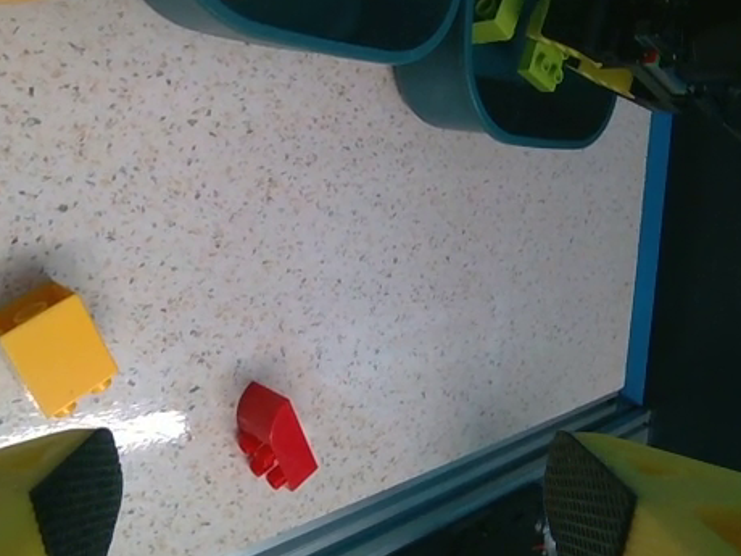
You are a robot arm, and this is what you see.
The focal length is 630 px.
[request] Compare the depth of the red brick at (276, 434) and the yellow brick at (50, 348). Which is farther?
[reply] red brick
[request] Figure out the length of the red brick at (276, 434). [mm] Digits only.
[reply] 57
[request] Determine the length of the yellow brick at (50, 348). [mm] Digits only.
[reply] 48
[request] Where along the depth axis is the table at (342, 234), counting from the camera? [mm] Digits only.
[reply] 361
